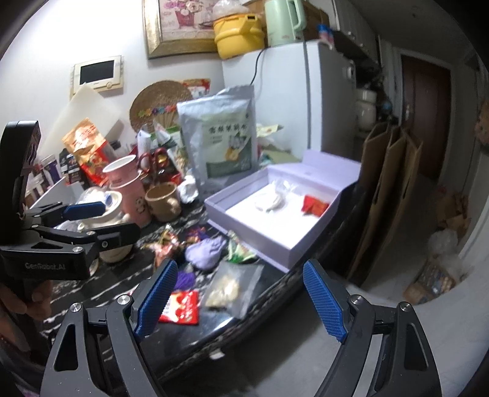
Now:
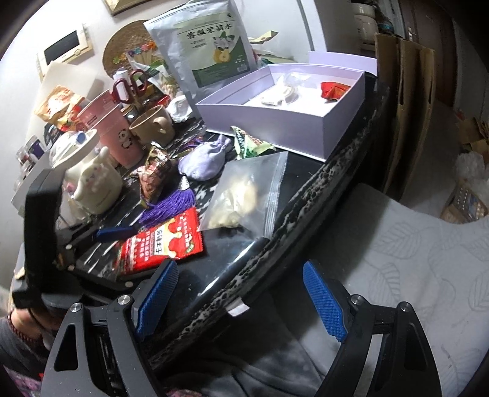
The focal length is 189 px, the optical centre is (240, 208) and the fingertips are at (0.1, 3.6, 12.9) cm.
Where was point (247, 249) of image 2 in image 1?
[228, 321]
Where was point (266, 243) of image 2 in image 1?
[239, 320]
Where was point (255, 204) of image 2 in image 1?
[237, 296]
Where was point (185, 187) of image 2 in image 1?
[189, 271]
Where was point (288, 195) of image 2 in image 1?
[259, 292]
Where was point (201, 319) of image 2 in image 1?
[194, 357]
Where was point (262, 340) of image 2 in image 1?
[225, 382]
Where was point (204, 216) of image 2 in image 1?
[202, 298]
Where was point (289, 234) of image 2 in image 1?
[254, 316]
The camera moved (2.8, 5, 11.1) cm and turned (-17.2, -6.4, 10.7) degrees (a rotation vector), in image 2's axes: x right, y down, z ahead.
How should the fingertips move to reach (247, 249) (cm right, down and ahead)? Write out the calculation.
In image 1: (228, 321)
Lens distortion: large, but it mostly cancels out here
Corrected for the turn = (228, 321) rotated by (17.2, 6.4, -10.7) degrees = (263, 253)
Parallax in x = 263 - 247 = 16 px
Pixels from centre = 263 - 240 = 23 px
Depth = (focal length × move right - pixels from centre × move ahead) / parallax = (189 × 2.8 - 23 × 11.1) / 16 = (529.2 - 255.3) / 16 = 273.9 / 16 = 17.1 cm
Right of the camera = (x - centre x) × depth / focal length = (247 - 240) × 17.1 / 189 = 0.6 cm
Down from the camera = (y - centre y) × depth / focal length = (249 - 208) × 17.1 / 189 = 3.7 cm
From the fingertips = (right, down, depth) - fingertips = (0.6, 3.7, 17.1) - (0.1, 3.6, 12.9) = (0.5, 0.1, 4.2) cm
Would the fingertips close on that exact spot? no
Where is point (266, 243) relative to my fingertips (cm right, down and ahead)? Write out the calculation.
In image 1: (239, 320)
Lens distortion: too large to triangulate
Depth ≈ 16.6 cm
Right of the camera = (x - centre x) × depth / focal length = (266 - 240) × 16.6 / 189 = 2.3 cm
Down from the camera = (y - centre y) × depth / focal length = (243 - 208) × 16.6 / 189 = 3.1 cm
From the fingertips = (right, down, depth) - fingertips = (2.3, 3.1, 16.6) - (0.1, 3.6, 12.9) = (2.2, -0.5, 3.7) cm
Would the fingertips close on that exact spot? no
